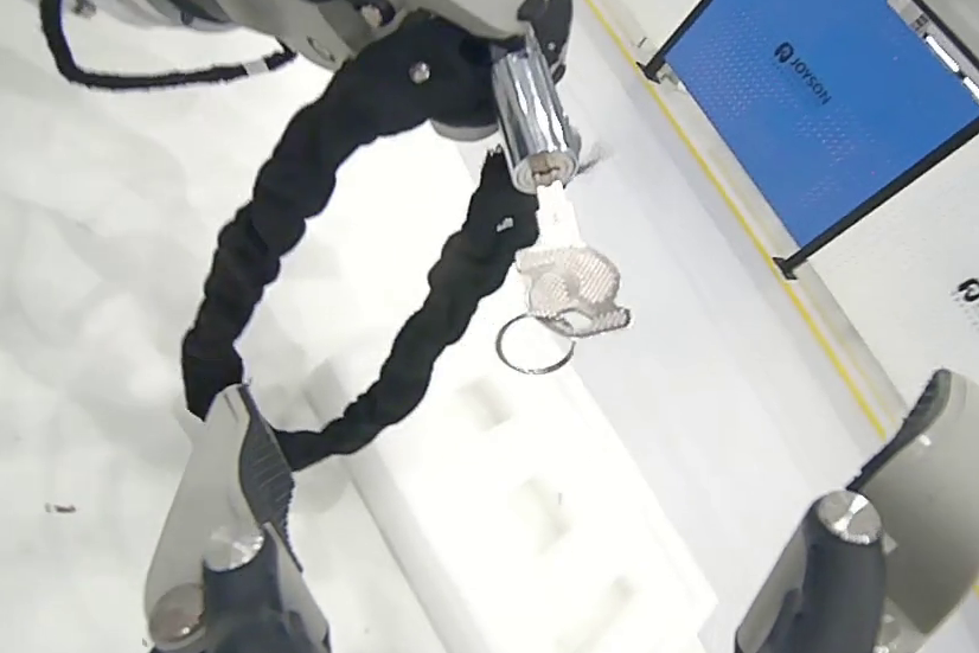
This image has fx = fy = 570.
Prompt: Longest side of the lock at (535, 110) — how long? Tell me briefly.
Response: The physical length of the lock at (535, 110) comes to roughly 0.041 m.

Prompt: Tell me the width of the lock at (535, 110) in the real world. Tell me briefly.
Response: The span of the lock at (535, 110) from edge to edge is 0.018 m.

